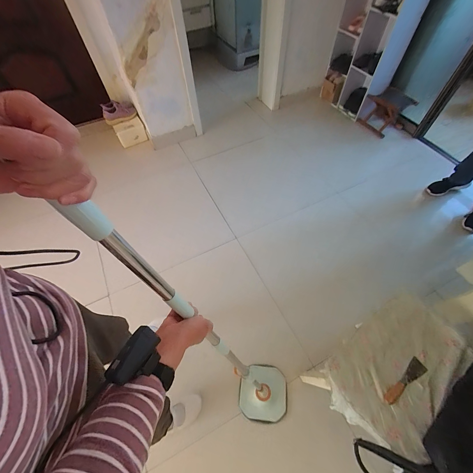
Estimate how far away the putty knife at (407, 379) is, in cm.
68.5
